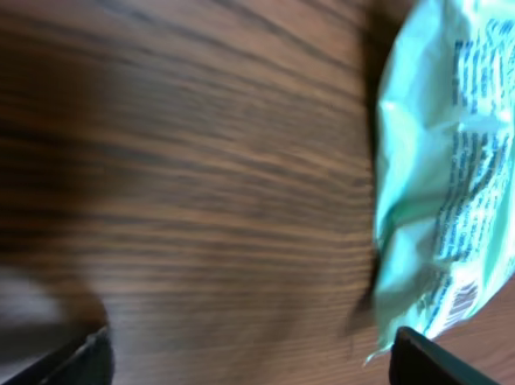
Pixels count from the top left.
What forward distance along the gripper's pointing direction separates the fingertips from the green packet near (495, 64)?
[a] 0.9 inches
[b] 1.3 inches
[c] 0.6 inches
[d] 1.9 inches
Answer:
[b]
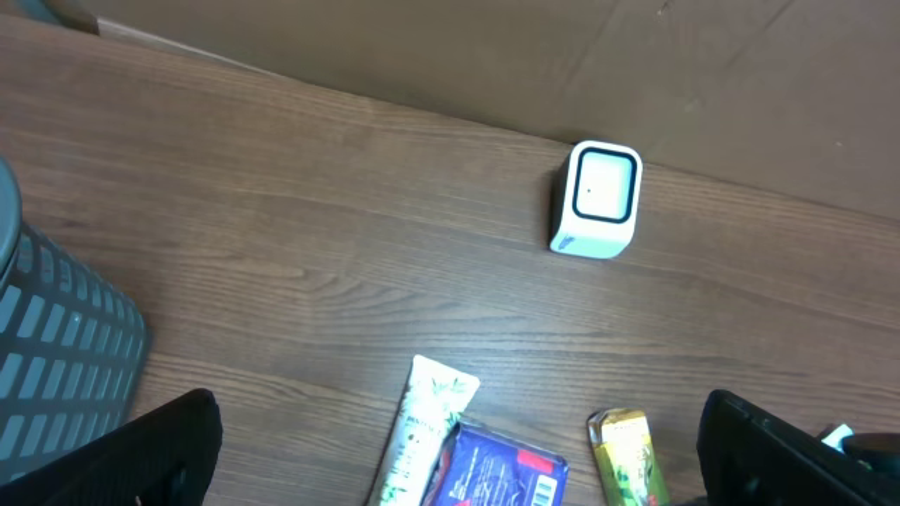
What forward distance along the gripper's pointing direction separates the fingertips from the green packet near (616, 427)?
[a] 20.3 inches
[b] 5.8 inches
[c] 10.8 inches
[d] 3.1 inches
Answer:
[c]
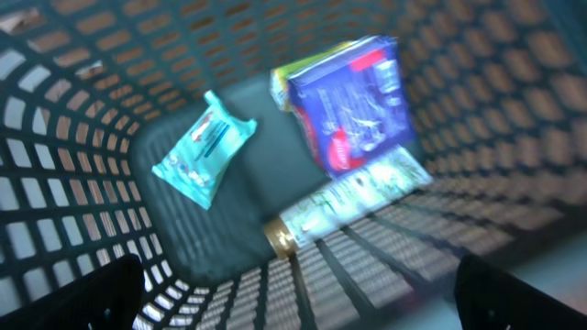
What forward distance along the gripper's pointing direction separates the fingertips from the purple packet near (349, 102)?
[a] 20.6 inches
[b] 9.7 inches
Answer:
[b]
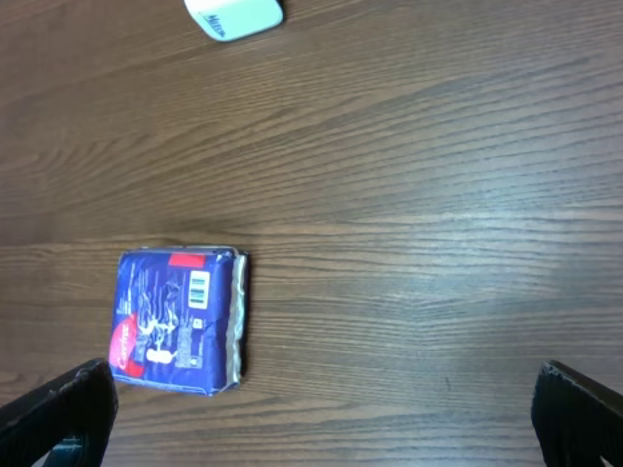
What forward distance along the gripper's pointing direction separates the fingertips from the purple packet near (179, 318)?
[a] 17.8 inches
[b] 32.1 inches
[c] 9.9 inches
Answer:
[c]
